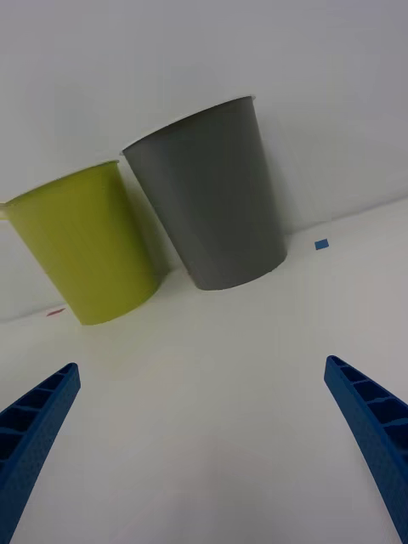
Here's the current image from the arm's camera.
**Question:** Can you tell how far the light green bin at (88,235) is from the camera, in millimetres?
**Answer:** 500 mm

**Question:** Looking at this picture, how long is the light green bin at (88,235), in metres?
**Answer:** 0.229 m

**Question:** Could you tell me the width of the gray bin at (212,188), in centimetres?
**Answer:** 16.2 cm

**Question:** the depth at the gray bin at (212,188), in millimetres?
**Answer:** 422 mm

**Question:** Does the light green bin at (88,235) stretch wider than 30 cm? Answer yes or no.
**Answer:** no

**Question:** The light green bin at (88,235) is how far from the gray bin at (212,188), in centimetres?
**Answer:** 20.6 cm

